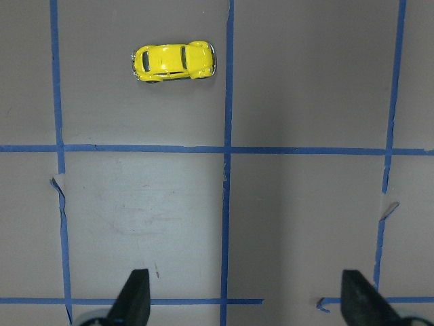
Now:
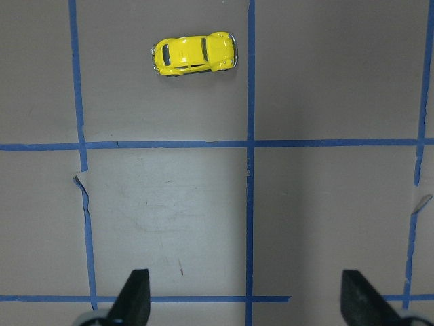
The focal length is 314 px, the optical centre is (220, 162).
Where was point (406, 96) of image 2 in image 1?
[376, 108]
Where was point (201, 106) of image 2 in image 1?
[180, 112]
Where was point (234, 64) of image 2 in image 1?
[212, 72]
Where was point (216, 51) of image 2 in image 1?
[195, 60]
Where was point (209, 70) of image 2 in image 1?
[188, 77]
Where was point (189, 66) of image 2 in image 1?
[168, 73]
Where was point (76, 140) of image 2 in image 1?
[54, 143]
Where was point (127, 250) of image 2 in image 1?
[104, 253]
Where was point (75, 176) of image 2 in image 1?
[52, 178]
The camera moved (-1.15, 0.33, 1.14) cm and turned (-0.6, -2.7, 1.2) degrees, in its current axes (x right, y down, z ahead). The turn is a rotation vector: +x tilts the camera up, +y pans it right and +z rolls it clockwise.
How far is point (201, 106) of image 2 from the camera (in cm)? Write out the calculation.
Match in image 1: (180, 112)
Lens distortion: small
With the camera's turn undone = (180, 112) rotated by (0.6, 2.7, -1.2) degrees = (194, 110)
Parallax in x = 194 - 201 = -7 px, too small to triangulate
Estimated depth ≈ 44.1 cm
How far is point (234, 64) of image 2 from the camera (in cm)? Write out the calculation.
Match in image 1: (212, 72)
Lens distortion: small
With the camera's turn undone = (212, 72) rotated by (0.6, 2.7, -1.2) degrees = (225, 68)
Parallax in x = 225 - 234 = -9 px, too small to triangulate
Estimated depth ≈ 42.2 cm
